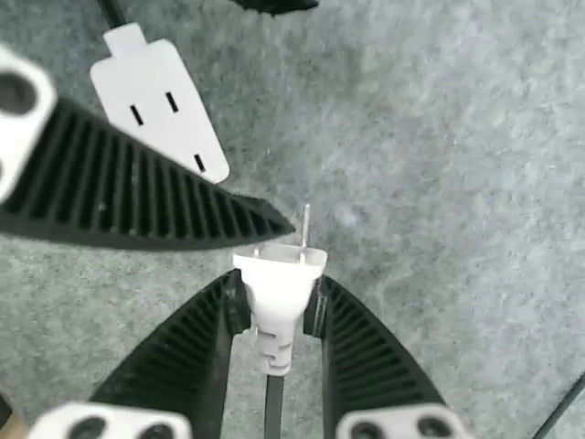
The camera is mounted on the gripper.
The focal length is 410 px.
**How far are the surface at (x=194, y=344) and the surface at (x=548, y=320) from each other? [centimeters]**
21.1 centimeters

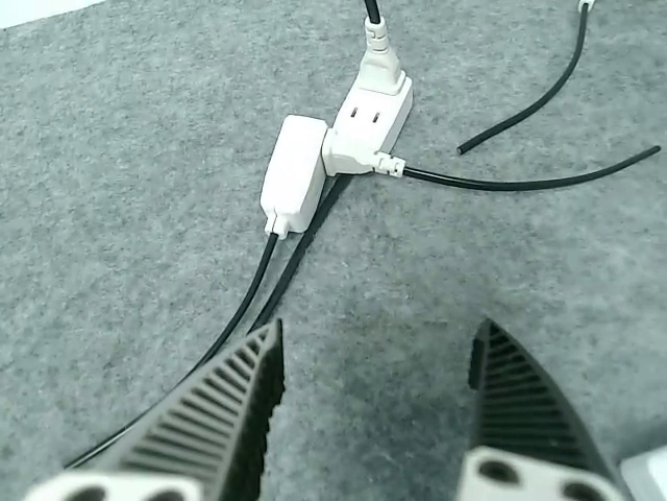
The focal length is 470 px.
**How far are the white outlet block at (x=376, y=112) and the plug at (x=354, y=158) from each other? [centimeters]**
3.5 centimeters

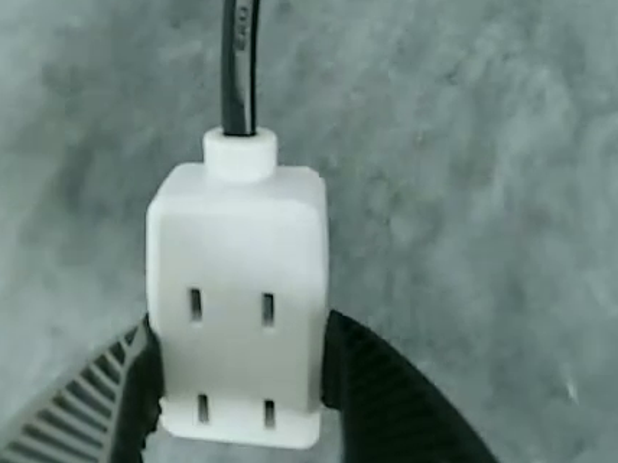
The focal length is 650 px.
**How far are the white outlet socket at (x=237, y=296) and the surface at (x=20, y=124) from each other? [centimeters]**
7.8 centimeters

